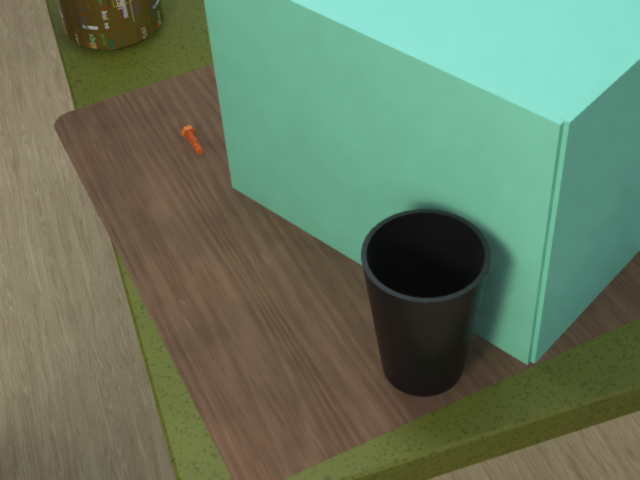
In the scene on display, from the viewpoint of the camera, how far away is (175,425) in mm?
645

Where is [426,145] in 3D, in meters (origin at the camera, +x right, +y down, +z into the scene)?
(0.060, -0.054, 0.607)

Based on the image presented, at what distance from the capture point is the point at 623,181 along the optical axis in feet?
2.072

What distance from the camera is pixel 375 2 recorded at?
2.003 ft

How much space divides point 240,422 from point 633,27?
0.320m

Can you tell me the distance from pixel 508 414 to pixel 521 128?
0.608 feet

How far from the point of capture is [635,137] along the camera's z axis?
61.2cm

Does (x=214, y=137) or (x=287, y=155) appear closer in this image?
(x=287, y=155)

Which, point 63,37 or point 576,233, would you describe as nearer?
point 576,233

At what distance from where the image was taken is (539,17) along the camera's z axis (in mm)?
591

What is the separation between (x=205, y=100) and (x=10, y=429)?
1.089m

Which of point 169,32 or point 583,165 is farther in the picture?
point 169,32

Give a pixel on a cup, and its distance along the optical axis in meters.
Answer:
[424, 269], 0.647 meters

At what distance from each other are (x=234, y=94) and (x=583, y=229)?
24.9cm

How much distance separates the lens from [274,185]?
0.748 metres

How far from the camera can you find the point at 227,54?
2.277 feet

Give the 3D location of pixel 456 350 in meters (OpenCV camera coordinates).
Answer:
(0.079, 0.064, 0.619)

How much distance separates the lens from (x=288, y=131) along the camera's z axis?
69.7 cm
